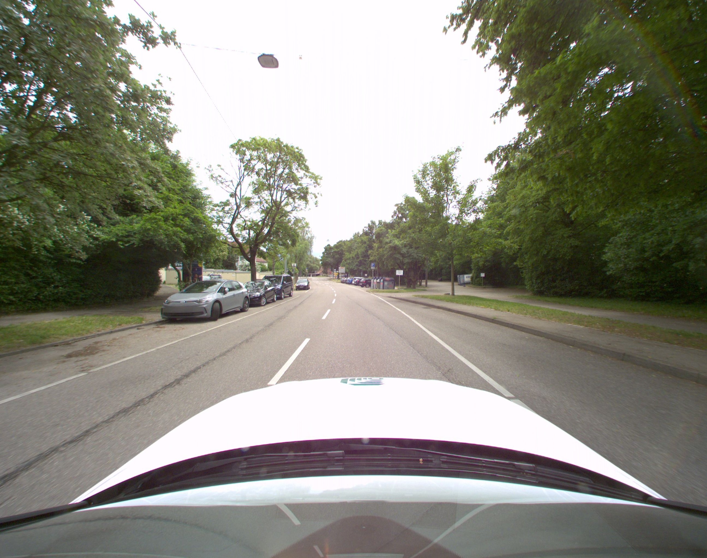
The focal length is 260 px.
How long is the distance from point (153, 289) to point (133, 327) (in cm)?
888

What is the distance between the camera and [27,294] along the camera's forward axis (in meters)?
9.75

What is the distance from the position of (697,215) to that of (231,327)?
1726 centimetres

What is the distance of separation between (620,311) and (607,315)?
303cm

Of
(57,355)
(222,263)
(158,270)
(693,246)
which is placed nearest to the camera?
(57,355)

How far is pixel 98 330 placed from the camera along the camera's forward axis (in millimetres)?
7592

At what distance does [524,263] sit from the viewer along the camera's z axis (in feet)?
73.0

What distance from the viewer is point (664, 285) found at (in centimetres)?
1308

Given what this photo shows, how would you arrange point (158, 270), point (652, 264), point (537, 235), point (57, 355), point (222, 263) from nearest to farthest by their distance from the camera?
point (57, 355), point (652, 264), point (158, 270), point (537, 235), point (222, 263)

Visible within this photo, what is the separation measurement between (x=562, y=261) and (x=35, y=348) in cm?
2368

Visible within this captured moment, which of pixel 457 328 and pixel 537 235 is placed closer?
pixel 457 328

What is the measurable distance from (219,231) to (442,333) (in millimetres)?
12473

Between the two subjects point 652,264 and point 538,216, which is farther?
point 538,216

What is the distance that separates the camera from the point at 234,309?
1149 centimetres

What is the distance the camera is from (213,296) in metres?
9.99

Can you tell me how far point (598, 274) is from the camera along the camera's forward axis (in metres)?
17.1

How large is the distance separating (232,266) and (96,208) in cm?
5360

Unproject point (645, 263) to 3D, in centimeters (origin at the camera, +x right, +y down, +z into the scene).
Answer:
(1469, -73, 1354)

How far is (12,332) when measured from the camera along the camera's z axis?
6433mm

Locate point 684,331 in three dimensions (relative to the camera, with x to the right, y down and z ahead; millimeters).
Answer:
(8572, 1404, 6951)

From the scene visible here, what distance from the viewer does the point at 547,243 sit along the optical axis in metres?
16.9

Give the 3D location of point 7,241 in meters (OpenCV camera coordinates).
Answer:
(-10.52, -1.07, 7.93)

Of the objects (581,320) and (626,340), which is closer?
(626,340)
